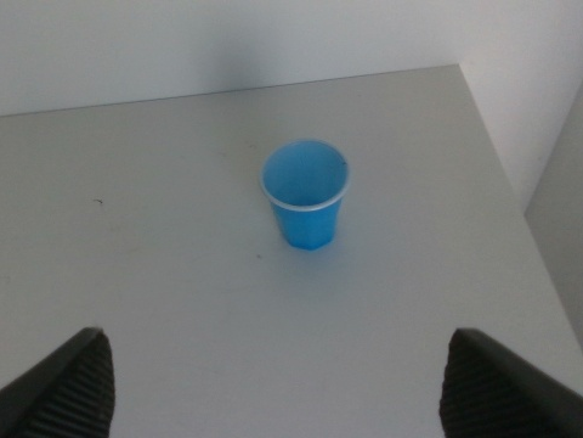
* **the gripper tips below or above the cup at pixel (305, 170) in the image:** Below.
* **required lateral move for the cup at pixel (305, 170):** Right.
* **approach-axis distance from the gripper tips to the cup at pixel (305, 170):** 33.8 centimetres.
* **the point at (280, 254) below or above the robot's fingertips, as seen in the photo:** Above.
